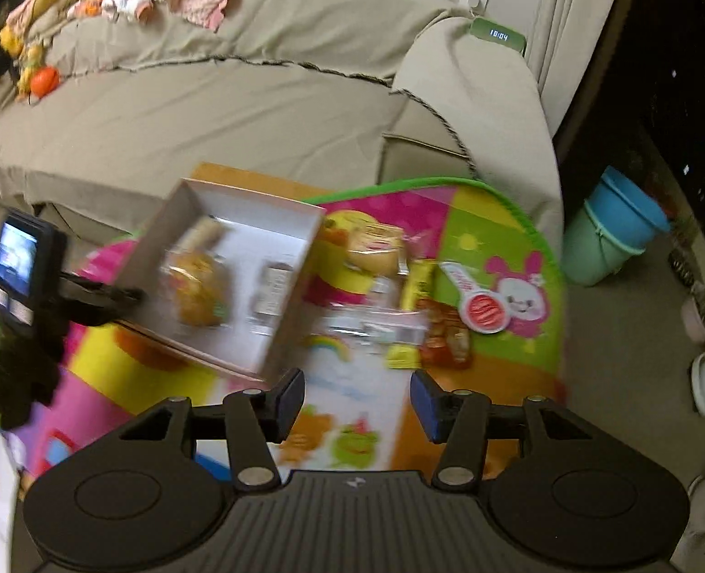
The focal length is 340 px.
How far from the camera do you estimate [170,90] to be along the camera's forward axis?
762mm

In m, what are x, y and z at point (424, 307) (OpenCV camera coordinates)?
(0.077, 0.022, 0.358)

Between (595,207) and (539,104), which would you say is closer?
(539,104)

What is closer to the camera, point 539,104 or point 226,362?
point 226,362

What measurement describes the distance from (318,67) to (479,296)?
0.841 metres

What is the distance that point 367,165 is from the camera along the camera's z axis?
62.6 cm

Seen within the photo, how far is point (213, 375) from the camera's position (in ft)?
1.036

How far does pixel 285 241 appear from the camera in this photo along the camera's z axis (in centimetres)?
39.5

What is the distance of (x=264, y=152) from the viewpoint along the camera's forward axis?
2.041 feet

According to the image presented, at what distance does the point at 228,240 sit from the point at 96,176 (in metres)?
0.469

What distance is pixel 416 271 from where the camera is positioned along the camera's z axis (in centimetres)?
37.7

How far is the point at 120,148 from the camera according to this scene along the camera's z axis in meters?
0.606

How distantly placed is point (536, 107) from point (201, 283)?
0.579 metres

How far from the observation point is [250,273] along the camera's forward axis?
36.9 centimetres

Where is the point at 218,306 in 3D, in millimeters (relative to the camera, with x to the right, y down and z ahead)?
(-139, 19, 334)

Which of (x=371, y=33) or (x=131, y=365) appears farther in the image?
(x=371, y=33)

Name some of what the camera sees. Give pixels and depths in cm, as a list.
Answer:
- biscuit pack (272, 289): 35.6 cm
- box (178, 212): 37.4 cm

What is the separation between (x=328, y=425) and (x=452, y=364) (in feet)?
0.459
